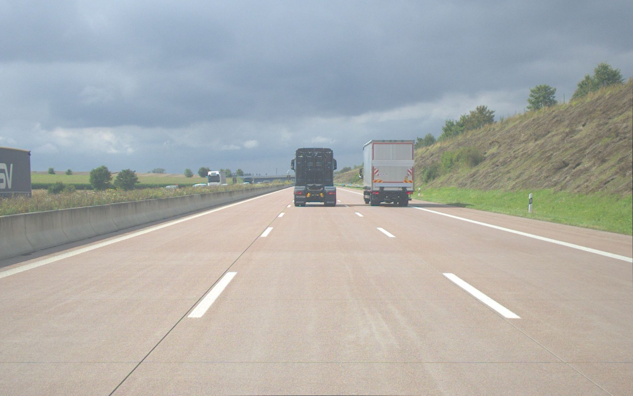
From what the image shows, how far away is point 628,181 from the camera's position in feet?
179

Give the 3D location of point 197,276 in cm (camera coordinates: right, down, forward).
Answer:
(-184, 128, 1781)

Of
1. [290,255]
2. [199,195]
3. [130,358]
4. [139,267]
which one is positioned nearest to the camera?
[130,358]

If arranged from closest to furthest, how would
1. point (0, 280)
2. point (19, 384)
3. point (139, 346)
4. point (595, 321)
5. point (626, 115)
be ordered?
point (19, 384)
point (139, 346)
point (595, 321)
point (0, 280)
point (626, 115)

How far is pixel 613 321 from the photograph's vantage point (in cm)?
1218

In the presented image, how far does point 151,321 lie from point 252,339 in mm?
1841

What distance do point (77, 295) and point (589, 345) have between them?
23.5ft

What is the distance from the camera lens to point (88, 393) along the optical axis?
803cm

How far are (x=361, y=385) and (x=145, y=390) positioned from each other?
160 cm

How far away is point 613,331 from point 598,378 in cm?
282

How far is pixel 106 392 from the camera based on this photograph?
8.14m

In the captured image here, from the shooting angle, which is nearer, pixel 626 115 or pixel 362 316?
pixel 362 316

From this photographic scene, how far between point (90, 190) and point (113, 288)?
747 inches

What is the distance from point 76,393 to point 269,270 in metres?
10.8

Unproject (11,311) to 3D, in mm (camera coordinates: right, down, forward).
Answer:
(-3500, 1342, 13046)

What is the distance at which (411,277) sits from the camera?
690 inches

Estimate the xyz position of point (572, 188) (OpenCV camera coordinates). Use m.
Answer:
(14.53, -0.28, 63.54)

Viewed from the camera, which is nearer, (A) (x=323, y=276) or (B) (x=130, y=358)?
(B) (x=130, y=358)

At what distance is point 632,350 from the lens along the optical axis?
399 inches

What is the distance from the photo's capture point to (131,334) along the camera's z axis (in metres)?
11.1

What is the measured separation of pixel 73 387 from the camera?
8299mm

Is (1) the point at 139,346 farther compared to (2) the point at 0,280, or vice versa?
(2) the point at 0,280

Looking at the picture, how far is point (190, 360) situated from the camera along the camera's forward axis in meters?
9.50
